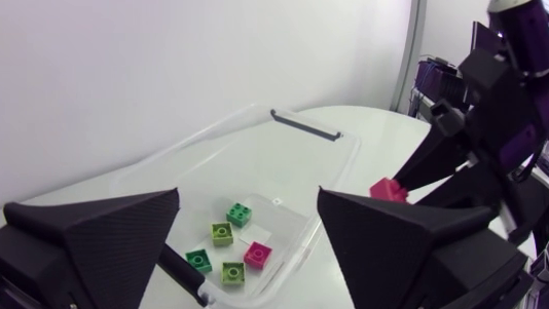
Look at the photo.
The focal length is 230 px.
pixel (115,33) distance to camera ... 13 inches
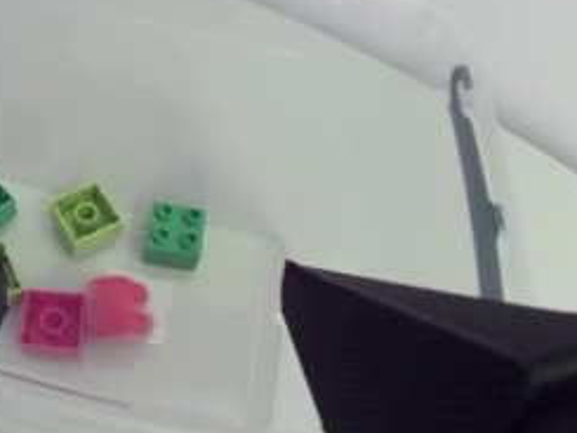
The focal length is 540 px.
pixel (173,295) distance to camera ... 12 inches
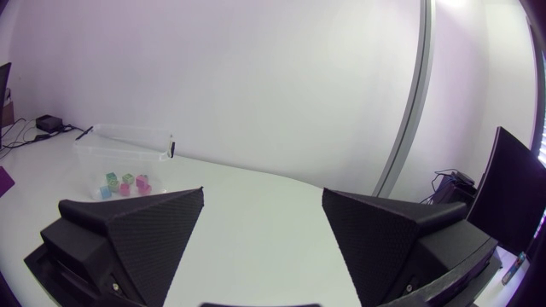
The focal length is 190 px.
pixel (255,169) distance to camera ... 33 inches
